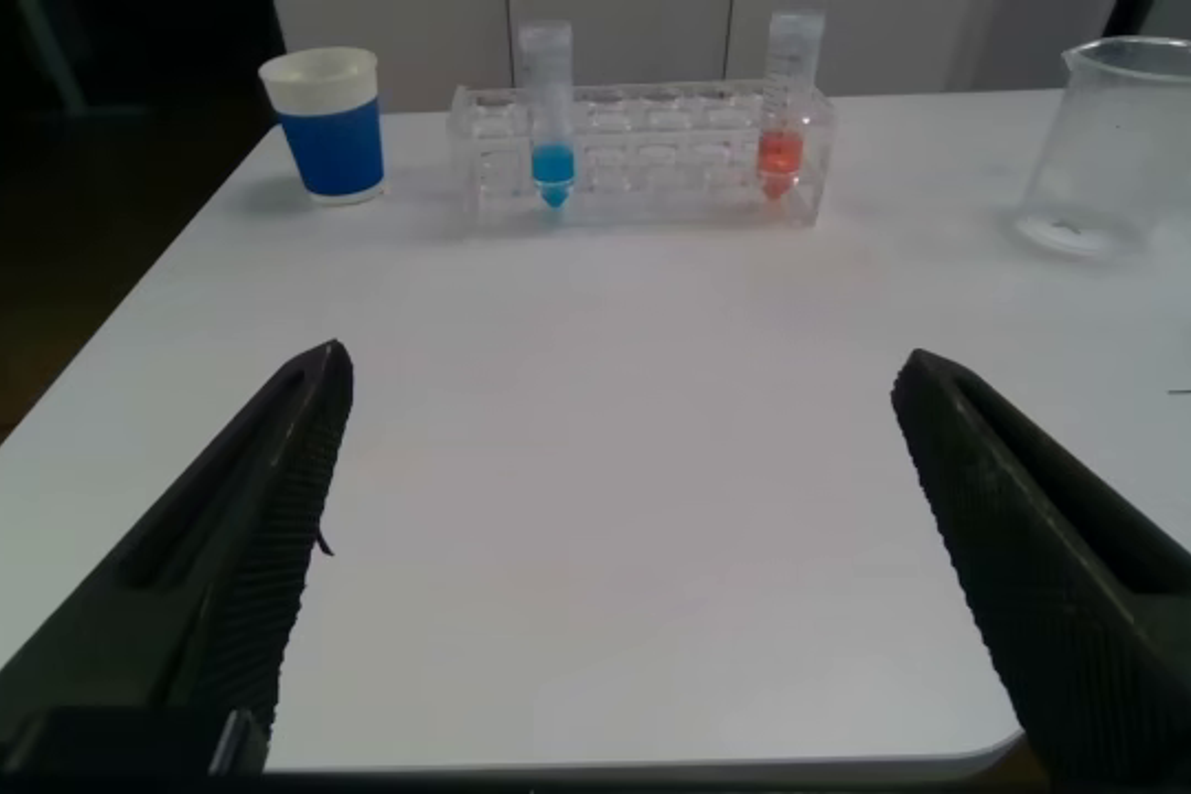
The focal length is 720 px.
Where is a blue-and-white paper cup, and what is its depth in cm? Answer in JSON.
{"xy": [345, 151], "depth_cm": 49.0}
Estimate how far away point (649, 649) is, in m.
0.246
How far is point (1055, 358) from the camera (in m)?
0.356
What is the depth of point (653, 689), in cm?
23.5
